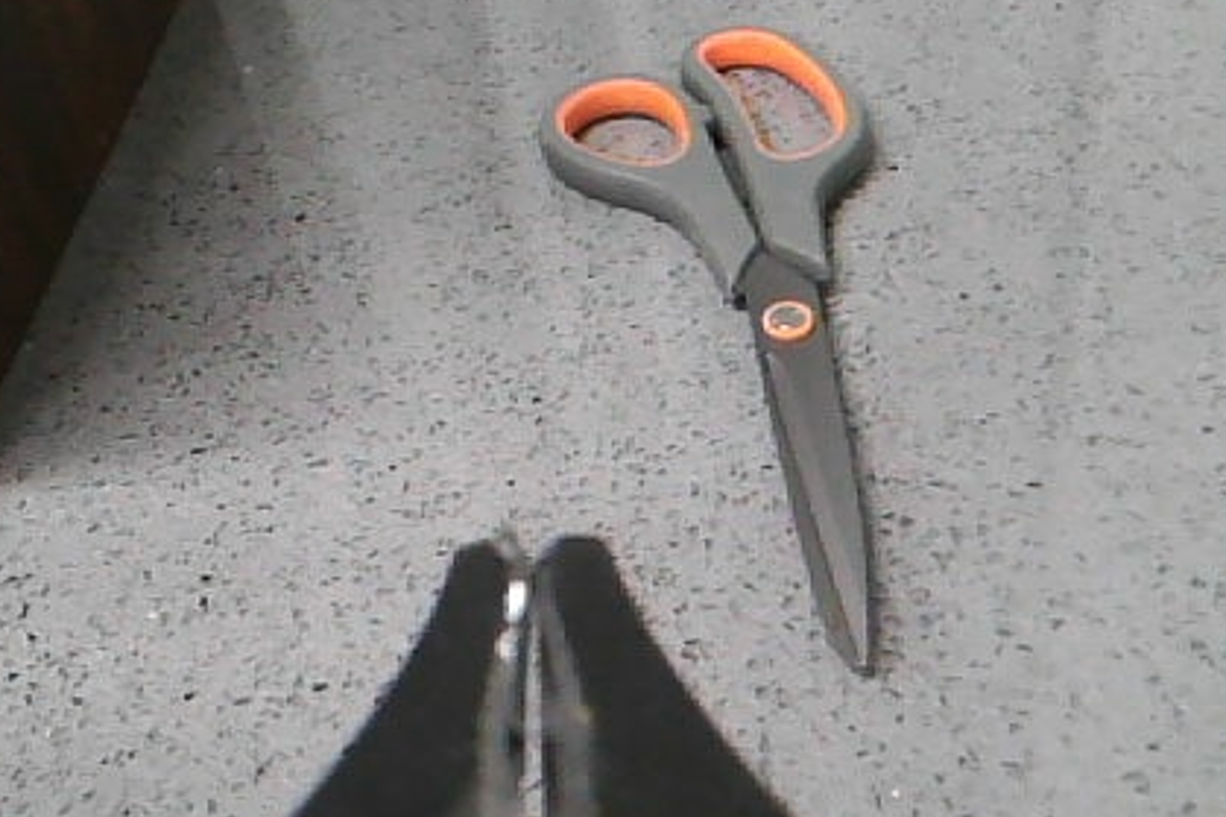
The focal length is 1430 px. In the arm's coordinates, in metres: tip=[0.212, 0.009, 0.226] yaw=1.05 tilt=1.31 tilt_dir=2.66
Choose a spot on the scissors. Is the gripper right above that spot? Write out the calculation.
Scissors: at (741, 194)
Spot straight below the gripper: below the picture
Error right in the picture ≈ 0.038 m
Error up in the picture ≈ 0.213 m
Picture right, in the arm's axes = (cos(yaw), sin(yaw)) = (cos(1.05), sin(1.05)) = (0.498, 0.867)
Picture up, in the arm's axes = (-sin(yaw), cos(yaw)) = (-0.867, 0.498)
Move = error right * picture right + error up * picture up = 0.038 * (0.498, 0.867) + 0.213 * (-0.867, 0.498) = (-0.166, 0.139) m
Target = tip + move = (0.212, 0.009) + (-0.166, 0.139) = (0.046, 0.148) m
Length of the move = sqrt((-0.166)^2 + 0.139^2) = 0.217 m
Lined up (within 0.02 m)? 0.217 >= 0.02, so no
